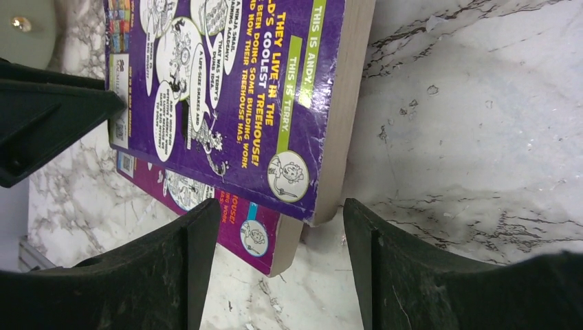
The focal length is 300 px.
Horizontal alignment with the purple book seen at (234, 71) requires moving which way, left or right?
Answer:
left
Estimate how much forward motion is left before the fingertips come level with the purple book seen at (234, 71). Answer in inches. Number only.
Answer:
2.1
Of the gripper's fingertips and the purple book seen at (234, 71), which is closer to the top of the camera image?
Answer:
the purple book seen at (234, 71)
